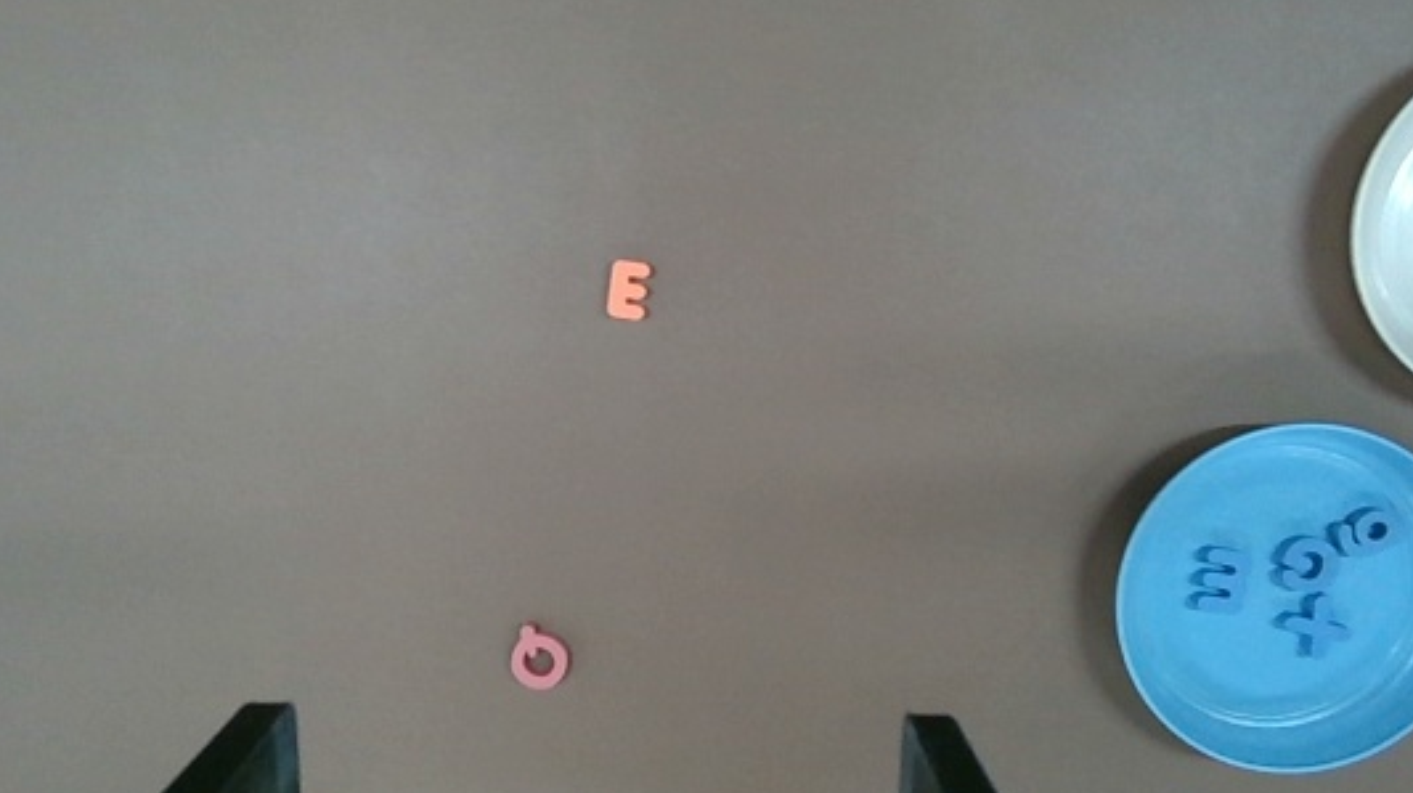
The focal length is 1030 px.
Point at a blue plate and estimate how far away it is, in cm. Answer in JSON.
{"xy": [1302, 568], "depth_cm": 57.1}
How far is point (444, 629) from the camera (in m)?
0.601
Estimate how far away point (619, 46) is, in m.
0.563
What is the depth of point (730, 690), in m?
0.599
